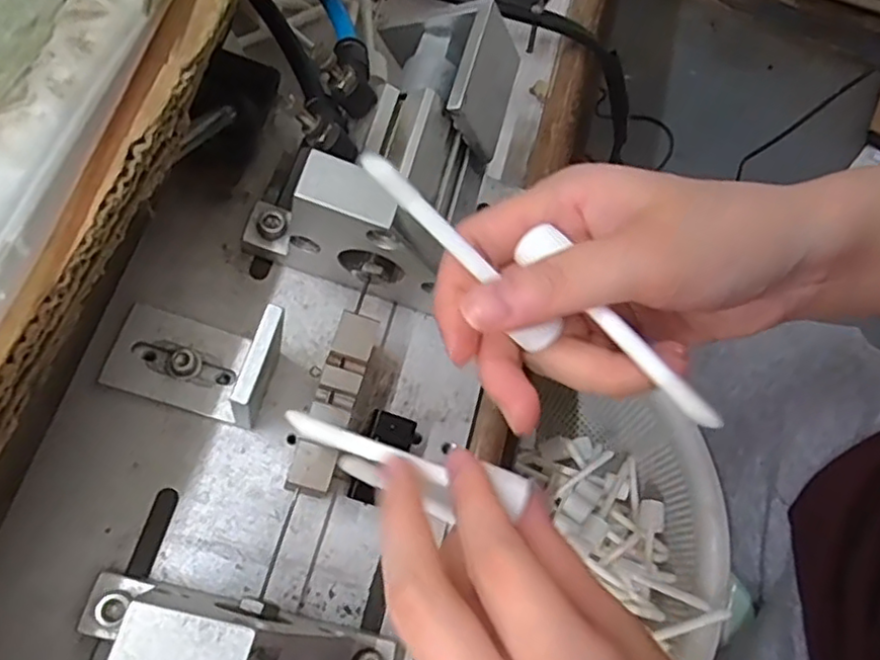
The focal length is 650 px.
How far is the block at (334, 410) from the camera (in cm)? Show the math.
Edges: (362, 314), (303, 491)
Actual size: about 7.1 cm
Apparent size = sqrt((362 - 303)^2 + (491 - 314)^2) = 187 px
Distance from the camera = focal length * actual size / apparent size = 650 * 7.1 / 187 = 24.7 cm
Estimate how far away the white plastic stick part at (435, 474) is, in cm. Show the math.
Edges: (285, 418), (534, 487)
Actual size: about 8.4 cm
Apparent size = sqrt((534 - 285)^2 + (487 - 418)^2) = 258 px
Distance from the camera = focal length * actual size / apparent size = 650 * 8.4 / 258 = 21.2 cm
